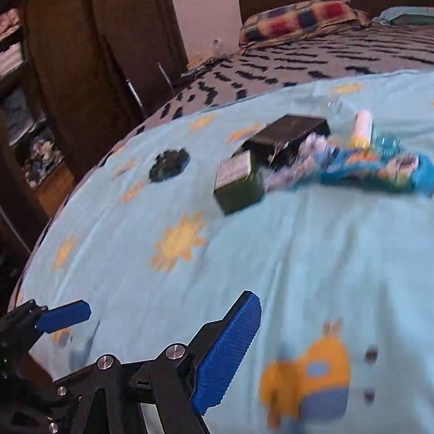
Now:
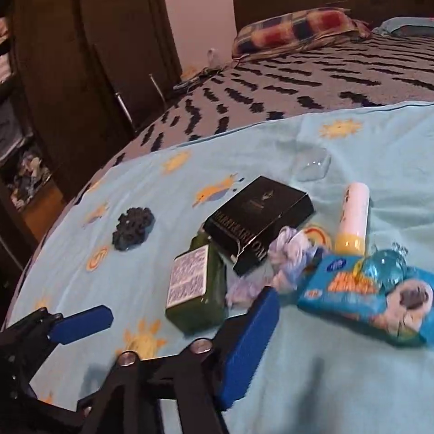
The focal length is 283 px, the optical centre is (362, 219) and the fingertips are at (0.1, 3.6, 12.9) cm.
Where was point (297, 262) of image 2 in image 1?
[322, 150]
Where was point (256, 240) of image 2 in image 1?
[288, 146]
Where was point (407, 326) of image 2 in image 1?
[401, 174]
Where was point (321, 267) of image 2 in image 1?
[339, 156]
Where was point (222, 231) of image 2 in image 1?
[260, 143]
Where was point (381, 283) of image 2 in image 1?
[382, 154]
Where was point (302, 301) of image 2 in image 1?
[326, 173]
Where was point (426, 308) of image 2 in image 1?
[414, 165]
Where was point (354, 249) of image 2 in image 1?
[362, 146]
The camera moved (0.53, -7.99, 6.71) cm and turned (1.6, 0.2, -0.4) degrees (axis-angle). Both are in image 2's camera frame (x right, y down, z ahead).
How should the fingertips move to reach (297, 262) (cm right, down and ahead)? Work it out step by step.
Same point in image 1: (322, 150)
Lens distortion: small
Without the rotation = (322, 150) rotated by (-1.6, -0.2, 0.4) degrees = (322, 158)
Parallax in y = 158 - 262 = -104 px
Pixels from centre = 158 - 219 = -61 px
Depth = (focal length * move down - pixels from centre * move ahead) / parallax = (283 * (-7.99) - (-61) * 6.71) / (-104) = (-2261.17 - (-409.31)) / (-104) = -1851.86 / (-104) = 17.8 cm
Right of the camera = (x - centre x) * depth / focal length = (297 - 362) * 17.8 / 283 = -4.1 cm
Down from the camera = (y - centre y) * depth / focal length = (262 - 219) * 17.8 / 283 = 2.7 cm
From the fingertips = (right, down, depth) - fingertips = (-4.1, 2.7, 17.8) - (0.1, 3.6, 12.9) = (-4.2, -0.9, 4.9) cm
Between the fingers? no
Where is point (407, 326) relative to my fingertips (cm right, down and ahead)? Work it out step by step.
Same point in image 1: (401, 174)
Lens distortion: small
Without the rotation = (401, 174) rotated by (-1.6, -0.2, 0.4) degrees = (400, 182)
Parallax in y = 182 - 326 = -144 px
Pixels from centre = 182 - 219 = -37 px
Depth = (focal length * move down - pixels from centre * move ahead) / parallax = (283 * (-7.99) - (-37) * 6.71) / (-144) = (-2261.17 - (-248.27)) / (-144) = -2012.9 / (-144) = 14.0 cm
Right of the camera ≈ 2.4 cm
Down from the camera ≈ 5.6 cm
From the fingertips = (right, down, depth) - fingertips = (2.4, 5.6, 14.0) - (0.1, 3.6, 12.9) = (2.3, 2.0, 1.1) cm
Between the fingers? no
